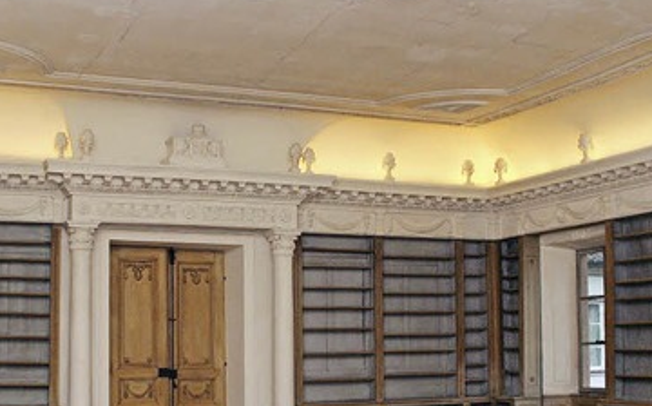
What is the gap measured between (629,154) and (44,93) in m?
5.06

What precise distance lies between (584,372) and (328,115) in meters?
3.59

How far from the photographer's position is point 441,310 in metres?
10.7

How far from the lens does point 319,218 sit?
10260 mm

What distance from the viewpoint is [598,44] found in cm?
820

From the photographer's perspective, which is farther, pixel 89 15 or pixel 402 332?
pixel 402 332

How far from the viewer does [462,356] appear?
10.7 metres

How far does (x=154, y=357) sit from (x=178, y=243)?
1092 millimetres

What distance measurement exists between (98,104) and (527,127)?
4.15m

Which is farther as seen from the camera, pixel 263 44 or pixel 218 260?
pixel 218 260

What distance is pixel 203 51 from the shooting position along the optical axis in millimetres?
8224

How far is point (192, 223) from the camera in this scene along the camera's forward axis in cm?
955

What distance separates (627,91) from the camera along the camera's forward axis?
947cm

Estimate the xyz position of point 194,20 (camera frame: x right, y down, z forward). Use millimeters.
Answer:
(-913, -1262, 7471)

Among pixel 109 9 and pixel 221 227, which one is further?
pixel 221 227

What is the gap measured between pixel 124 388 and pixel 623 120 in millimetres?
5074

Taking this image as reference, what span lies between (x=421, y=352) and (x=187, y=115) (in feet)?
10.7

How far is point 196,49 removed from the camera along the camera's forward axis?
8174 millimetres

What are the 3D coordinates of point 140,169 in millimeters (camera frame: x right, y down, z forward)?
(-1605, -291, 9206)

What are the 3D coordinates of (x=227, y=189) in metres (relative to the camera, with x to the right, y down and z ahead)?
(-0.89, -0.12, 9.61)

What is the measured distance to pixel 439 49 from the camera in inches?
326
